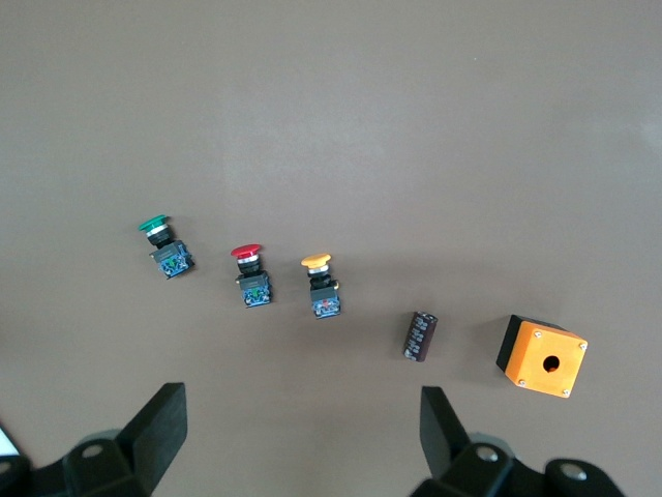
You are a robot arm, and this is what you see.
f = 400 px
**Question:** Is the orange box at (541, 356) less than 35 inches from where the fingers end? Yes or no?
**Answer:** yes

